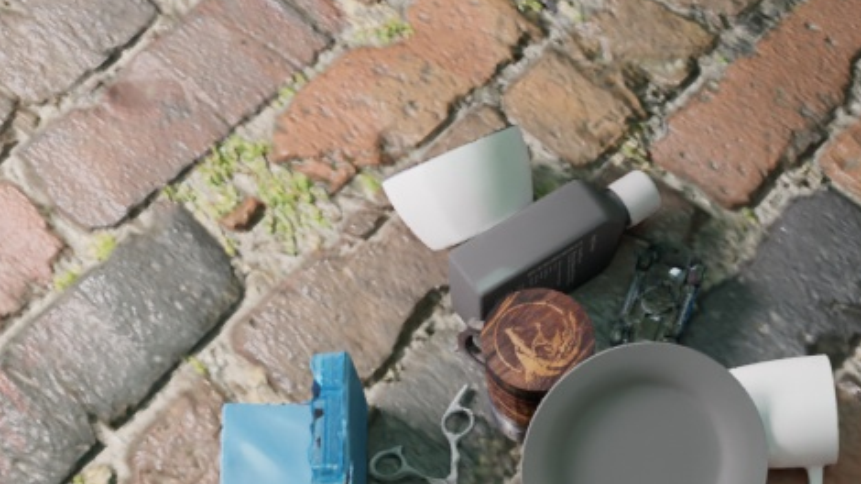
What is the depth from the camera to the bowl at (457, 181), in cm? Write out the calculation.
Edge pixels: (397, 214), (530, 158)
Physical size across the view ~ 11.0 cm
Size in the image = sqrt((530 - 397)**2 + (214 - 158)**2) = 144 px
Focal length ~ 1680 px
Distance from the camera = focal length * physical size / size in the image = 1680 * 11.0 / 144 = 128.3 cm
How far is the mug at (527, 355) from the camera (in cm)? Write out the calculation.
Edge pixels: (584, 309), (495, 419)
Physical size across the view ~ 10.3 cm
Size in the image = sqrt((584 - 495)**2 + (419 - 309)**2) = 141 px
Distance from the camera = focal length * physical size / size in the image = 1680 * 10.3 / 141 = 122.7 cm
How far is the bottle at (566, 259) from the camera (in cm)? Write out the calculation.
Edge pixels: (452, 301), (656, 186)
Physical size across the view ~ 17.9 cm
Size in the image = sqrt((656 - 452)**2 + (301 - 186)**2) = 234 px
Distance from the camera = focal length * physical size / size in the image = 1680 * 17.9 / 234 = 128.5 cm
